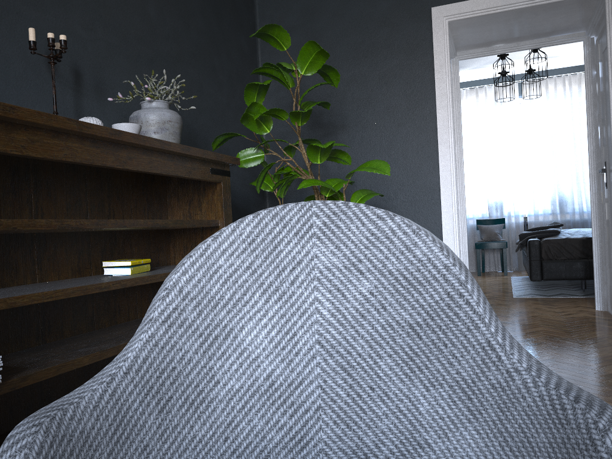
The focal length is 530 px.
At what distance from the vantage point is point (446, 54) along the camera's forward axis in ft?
12.1

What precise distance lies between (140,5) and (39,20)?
0.76 m

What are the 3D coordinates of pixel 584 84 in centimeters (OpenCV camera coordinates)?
(391, -216, 745)

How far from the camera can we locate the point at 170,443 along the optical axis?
0.72 m

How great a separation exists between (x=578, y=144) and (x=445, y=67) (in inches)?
189

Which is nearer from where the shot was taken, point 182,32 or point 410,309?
point 410,309

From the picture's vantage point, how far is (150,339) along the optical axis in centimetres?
71

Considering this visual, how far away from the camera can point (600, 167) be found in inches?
164

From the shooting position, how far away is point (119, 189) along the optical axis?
2.55m

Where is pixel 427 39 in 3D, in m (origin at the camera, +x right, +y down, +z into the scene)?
(0.86, -1.41, 3.76)

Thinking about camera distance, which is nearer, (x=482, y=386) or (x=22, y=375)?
(x=482, y=386)

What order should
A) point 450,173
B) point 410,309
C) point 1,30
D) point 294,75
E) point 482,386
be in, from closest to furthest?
point 482,386 → point 410,309 → point 1,30 → point 294,75 → point 450,173

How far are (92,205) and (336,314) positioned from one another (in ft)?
6.22

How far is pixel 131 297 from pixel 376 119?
87.6 inches

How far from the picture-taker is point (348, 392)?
2.58 feet

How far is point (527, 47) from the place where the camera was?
439cm

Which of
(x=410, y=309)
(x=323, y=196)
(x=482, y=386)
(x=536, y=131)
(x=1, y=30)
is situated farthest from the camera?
(x=536, y=131)

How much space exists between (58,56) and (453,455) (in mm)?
2135

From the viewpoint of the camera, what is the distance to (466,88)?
26.2 ft

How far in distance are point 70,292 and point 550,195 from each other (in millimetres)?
7331

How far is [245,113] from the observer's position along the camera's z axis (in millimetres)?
2746

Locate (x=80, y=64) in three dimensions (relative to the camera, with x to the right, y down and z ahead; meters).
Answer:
(-1.03, -0.79, 2.42)

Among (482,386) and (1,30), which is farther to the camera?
(1,30)
